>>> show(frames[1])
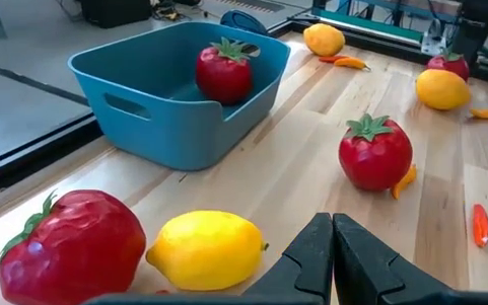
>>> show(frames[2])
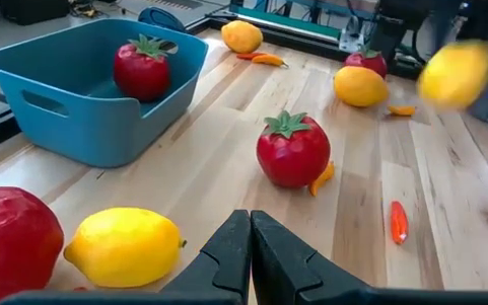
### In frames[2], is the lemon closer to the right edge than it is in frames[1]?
no

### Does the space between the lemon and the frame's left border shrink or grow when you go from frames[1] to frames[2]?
shrink

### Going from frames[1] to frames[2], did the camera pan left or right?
right

